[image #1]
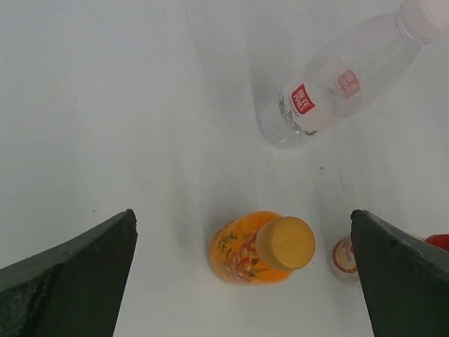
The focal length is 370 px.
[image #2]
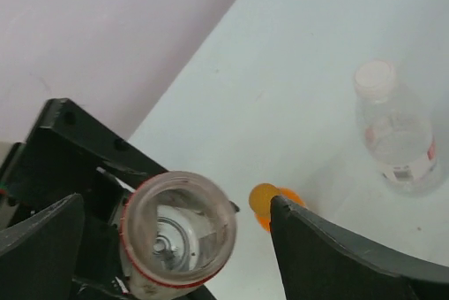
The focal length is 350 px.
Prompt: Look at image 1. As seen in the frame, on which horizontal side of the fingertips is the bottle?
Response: Right.

